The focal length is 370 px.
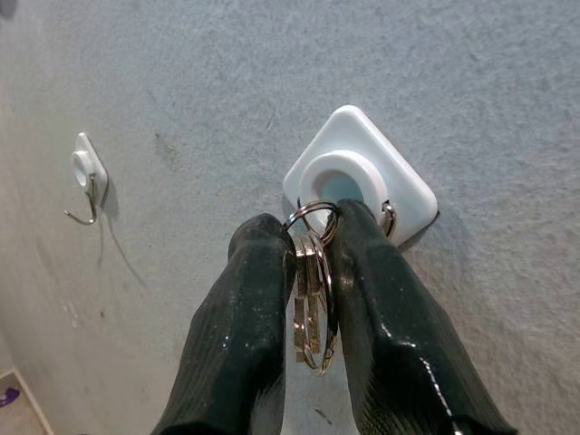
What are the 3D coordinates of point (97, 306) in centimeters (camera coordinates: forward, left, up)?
(36.2, 18.9, -9.4)

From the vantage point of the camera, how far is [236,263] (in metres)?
0.07

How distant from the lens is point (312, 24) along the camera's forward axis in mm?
109

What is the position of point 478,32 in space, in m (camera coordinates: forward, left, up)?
(0.081, -0.042, 0.040)

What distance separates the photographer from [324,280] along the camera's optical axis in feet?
0.34

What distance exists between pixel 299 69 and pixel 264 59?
0.02 meters

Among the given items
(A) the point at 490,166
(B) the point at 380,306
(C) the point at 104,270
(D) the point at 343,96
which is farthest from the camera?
(C) the point at 104,270

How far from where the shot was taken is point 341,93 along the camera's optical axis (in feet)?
0.36

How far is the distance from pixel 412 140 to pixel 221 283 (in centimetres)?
6.3

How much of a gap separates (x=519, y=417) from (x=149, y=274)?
0.22m

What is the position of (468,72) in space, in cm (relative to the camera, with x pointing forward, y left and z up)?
(8.4, -4.2, 3.2)

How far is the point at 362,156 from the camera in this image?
4.13 inches

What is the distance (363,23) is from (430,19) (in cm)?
1.9

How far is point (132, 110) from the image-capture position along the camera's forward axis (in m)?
0.20

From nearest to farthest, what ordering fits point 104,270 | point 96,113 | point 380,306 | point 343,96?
point 380,306, point 343,96, point 96,113, point 104,270

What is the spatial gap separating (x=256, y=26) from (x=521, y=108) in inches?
3.39

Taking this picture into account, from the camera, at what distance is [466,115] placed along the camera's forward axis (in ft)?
0.29

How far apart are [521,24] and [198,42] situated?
11.5 cm

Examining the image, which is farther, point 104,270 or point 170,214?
point 104,270

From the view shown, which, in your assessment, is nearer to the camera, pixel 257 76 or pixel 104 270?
pixel 257 76

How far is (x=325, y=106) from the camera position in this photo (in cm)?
11.4

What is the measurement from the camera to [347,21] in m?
0.10

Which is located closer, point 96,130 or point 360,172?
point 360,172
